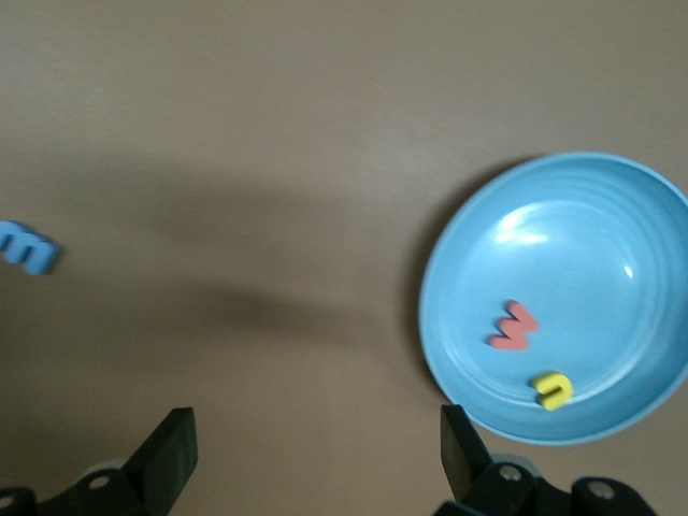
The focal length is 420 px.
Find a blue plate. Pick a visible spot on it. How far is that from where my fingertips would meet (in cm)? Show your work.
Where the fingertips would meet: at (318, 411), depth ≈ 16.4 cm
Blue plate: at (576, 237), depth ≈ 28.0 cm
Ahead = object depth - fingertip depth = 28.0 - 16.4 = 11.6 cm
Right of the fingertips ≈ 16.7 cm
Down from the fingertips ≈ -7.5 cm
Total distance = sqrt(ahead^2 + right^2 + down^2) = sqrt(11.6^2 + 16.7^2 + (-7.5)^2) = 21.7 cm
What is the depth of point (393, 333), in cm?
29.1
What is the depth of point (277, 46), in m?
0.26
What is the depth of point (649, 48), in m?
0.27
